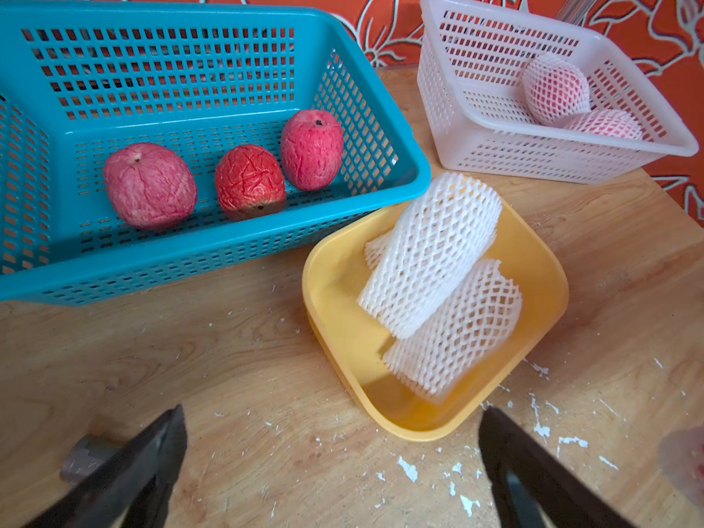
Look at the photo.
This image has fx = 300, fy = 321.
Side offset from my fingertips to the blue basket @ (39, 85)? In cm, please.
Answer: left by 27.9 cm
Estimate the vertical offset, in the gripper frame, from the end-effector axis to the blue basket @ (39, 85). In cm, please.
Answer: up by 9.6 cm
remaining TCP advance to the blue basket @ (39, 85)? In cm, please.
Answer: 25.6 cm
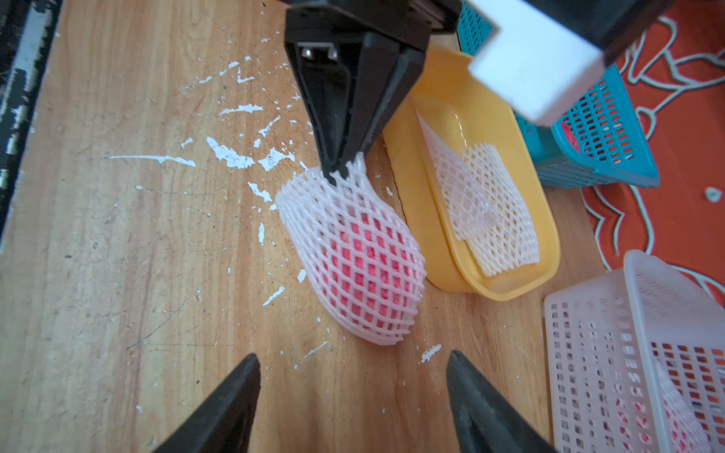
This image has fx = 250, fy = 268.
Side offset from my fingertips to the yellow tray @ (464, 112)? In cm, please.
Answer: right by 14.8 cm
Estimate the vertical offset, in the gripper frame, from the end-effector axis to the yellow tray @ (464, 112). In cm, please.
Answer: up by 5.7 cm
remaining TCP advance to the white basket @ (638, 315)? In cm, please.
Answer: 11.1 cm
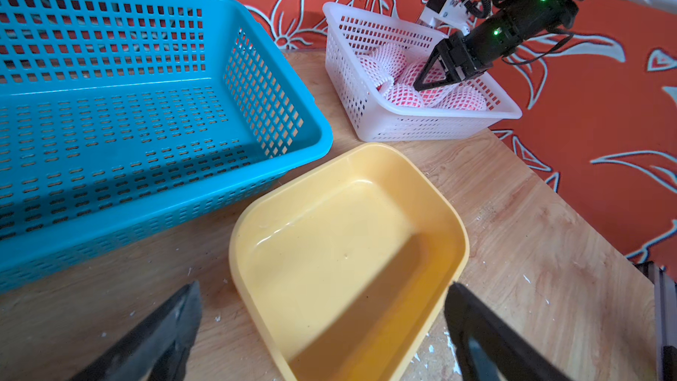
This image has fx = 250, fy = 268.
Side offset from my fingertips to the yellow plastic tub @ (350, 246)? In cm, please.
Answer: right by 3.1 cm
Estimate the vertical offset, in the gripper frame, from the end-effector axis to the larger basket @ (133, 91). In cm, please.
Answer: up by 1.1 cm
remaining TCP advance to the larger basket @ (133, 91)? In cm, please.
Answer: 25.0 cm
